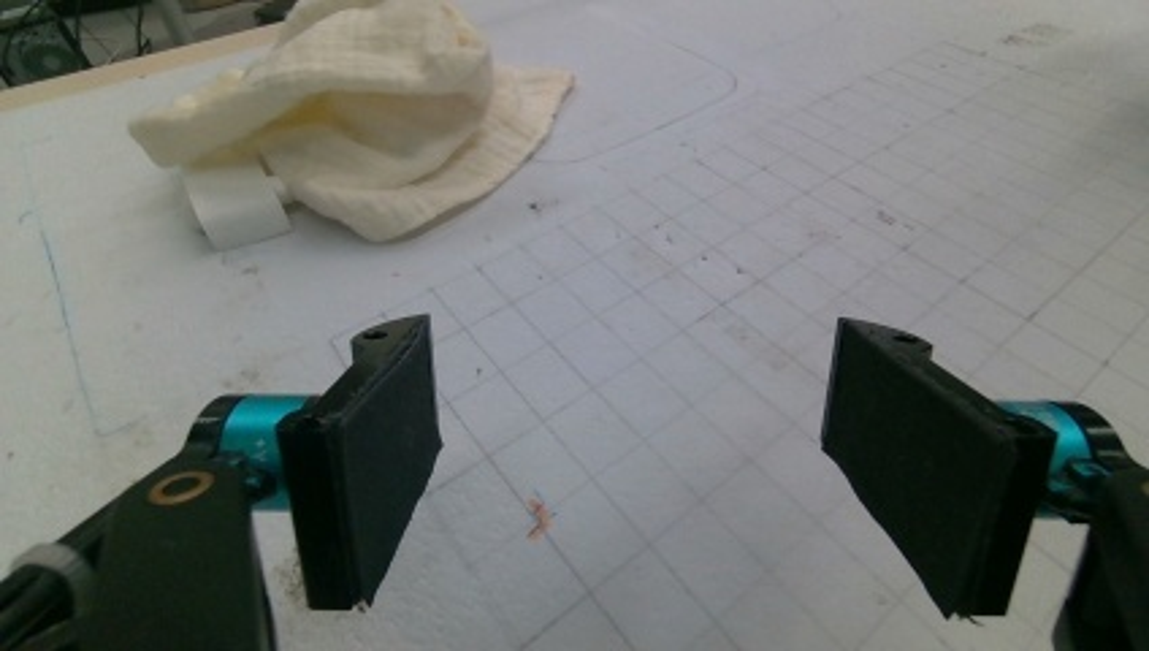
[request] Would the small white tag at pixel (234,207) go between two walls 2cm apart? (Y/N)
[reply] N
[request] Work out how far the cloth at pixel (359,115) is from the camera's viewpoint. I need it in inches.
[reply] ~9.3in
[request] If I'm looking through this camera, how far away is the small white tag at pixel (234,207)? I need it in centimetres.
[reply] ~23.0cm
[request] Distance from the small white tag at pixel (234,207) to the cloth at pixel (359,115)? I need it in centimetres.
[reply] ~6.1cm
